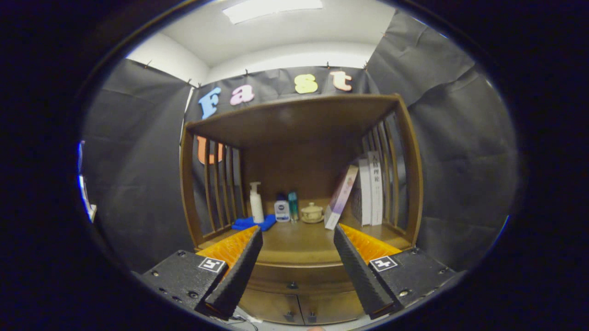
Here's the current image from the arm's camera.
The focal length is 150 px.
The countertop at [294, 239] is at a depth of 38.4 cm.
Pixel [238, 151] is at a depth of 62.3 cm.
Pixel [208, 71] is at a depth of 158.1 cm.
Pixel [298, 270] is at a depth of 23.3 cm.
